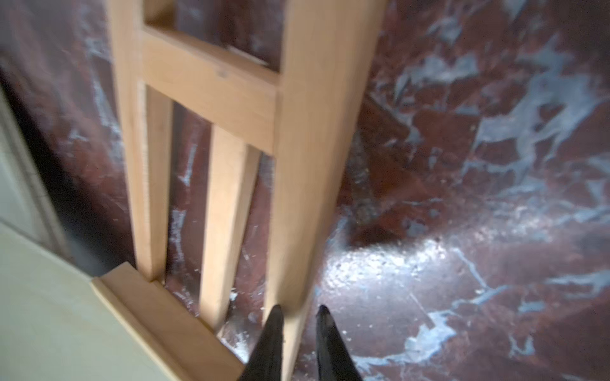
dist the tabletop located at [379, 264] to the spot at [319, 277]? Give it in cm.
3.6cm
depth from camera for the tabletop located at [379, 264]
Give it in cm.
10.2cm
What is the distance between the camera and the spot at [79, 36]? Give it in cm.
13.5cm
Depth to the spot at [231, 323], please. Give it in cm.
18.9cm
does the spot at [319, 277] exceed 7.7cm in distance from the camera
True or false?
True
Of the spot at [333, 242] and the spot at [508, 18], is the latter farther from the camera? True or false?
False
